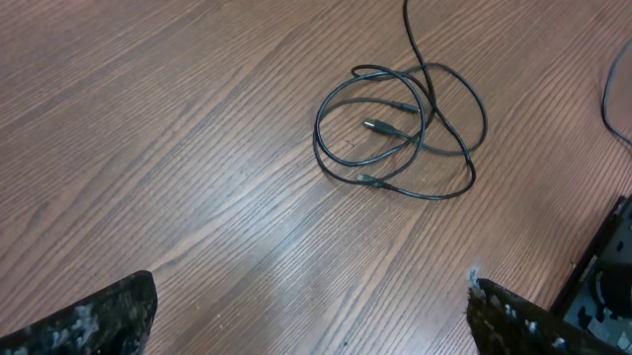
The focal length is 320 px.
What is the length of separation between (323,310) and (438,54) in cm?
38.3

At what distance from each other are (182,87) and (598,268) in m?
0.555

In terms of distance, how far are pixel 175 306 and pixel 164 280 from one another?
0.028 meters

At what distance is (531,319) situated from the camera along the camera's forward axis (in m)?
0.070

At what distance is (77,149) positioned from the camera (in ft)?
1.110

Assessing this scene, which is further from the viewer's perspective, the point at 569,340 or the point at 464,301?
the point at 464,301

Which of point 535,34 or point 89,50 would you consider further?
point 535,34

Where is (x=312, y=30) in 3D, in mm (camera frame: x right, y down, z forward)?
(-6, -200, 431)

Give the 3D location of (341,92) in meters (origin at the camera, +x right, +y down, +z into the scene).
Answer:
(0.031, -0.112, 0.417)

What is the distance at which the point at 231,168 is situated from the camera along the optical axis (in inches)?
14.39

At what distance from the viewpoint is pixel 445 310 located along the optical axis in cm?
37.5

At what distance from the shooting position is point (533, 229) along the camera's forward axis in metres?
0.424

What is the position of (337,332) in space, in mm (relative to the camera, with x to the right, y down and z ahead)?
(22, 167, 345)

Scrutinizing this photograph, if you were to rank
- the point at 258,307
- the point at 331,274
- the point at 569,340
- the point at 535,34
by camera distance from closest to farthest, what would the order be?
the point at 569,340 → the point at 258,307 → the point at 331,274 → the point at 535,34

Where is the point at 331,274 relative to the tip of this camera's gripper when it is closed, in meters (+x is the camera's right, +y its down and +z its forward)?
(0.017, 0.074, 0.263)

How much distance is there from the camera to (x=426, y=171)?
414 mm

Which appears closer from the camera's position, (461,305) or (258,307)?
(258,307)

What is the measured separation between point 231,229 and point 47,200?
0.605 feet

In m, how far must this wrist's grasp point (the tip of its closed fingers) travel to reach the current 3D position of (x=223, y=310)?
0.272

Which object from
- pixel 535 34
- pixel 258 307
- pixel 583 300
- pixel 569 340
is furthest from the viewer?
pixel 535 34

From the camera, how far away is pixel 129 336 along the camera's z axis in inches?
3.26

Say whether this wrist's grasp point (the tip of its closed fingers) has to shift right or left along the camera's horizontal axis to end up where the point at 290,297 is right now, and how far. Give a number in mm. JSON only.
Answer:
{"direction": "left", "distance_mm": 27}

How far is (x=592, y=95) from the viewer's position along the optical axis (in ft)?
1.654

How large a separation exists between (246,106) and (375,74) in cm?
17.7

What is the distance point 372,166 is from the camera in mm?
401

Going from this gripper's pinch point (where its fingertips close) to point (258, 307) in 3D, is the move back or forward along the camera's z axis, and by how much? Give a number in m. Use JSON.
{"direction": "forward", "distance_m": 0.240}

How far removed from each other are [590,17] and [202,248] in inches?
28.26
